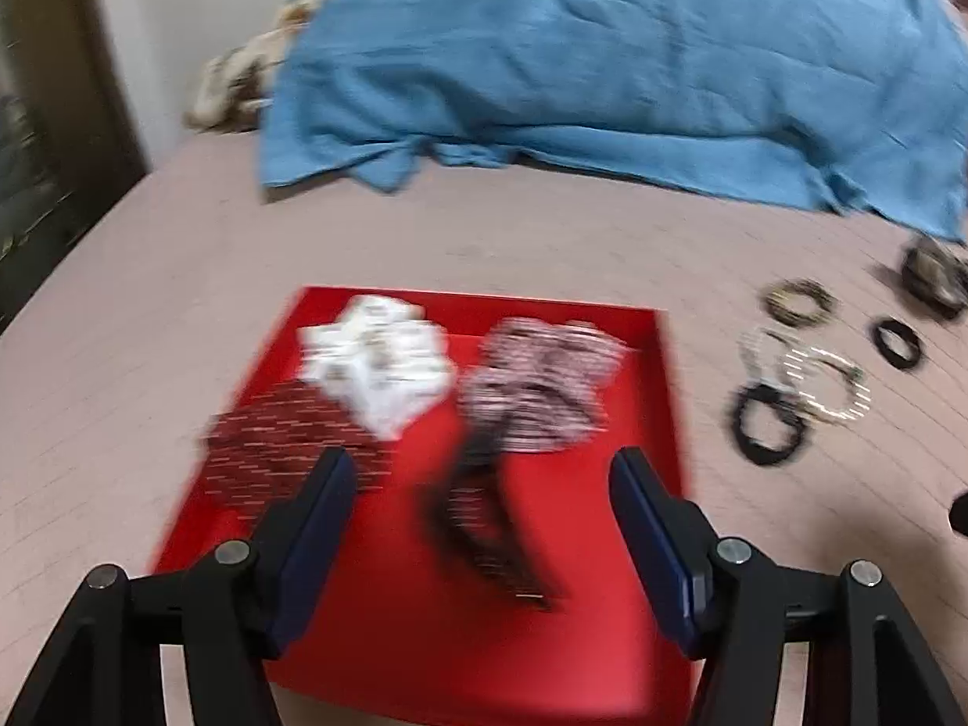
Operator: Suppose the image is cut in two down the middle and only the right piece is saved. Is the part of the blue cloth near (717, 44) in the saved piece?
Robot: yes
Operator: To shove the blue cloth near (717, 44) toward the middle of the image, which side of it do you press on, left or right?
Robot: right
